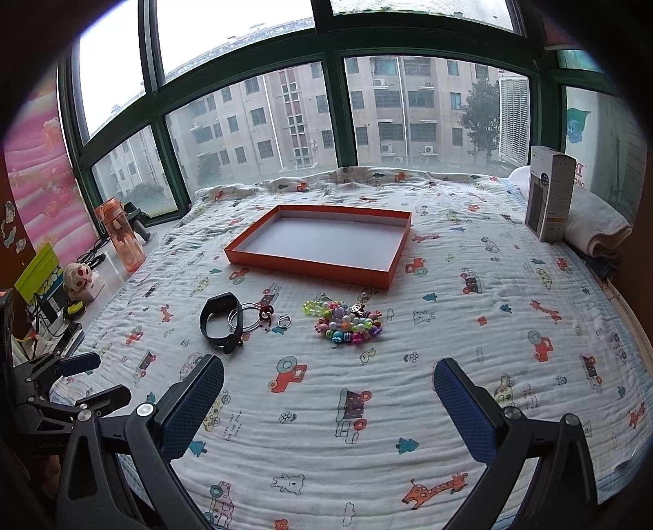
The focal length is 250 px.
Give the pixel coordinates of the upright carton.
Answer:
(550, 195)

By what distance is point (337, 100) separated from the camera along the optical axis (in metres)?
0.53

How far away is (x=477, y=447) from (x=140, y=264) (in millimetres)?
767

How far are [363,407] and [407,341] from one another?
0.09 metres

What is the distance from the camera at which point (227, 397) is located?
233mm

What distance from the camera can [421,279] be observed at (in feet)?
1.11

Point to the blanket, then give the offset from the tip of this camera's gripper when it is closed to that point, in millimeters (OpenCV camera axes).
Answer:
[229, 427], offset (-98, 107, 74)

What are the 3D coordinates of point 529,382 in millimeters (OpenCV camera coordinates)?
(209, 103, 181)

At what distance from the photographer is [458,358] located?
229 mm

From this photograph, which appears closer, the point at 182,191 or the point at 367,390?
the point at 367,390

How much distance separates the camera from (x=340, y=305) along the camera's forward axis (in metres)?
0.30

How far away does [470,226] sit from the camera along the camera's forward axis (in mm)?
430

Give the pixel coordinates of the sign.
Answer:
(578, 179)

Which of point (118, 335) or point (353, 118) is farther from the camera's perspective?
point (353, 118)

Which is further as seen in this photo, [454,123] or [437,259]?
[454,123]

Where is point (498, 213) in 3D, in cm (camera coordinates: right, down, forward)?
(38.5, -15.7, 45.6)

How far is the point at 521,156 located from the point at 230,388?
3.051 ft

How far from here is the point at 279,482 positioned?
0.16m

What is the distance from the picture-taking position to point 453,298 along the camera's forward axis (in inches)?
11.70

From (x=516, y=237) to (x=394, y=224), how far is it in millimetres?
253
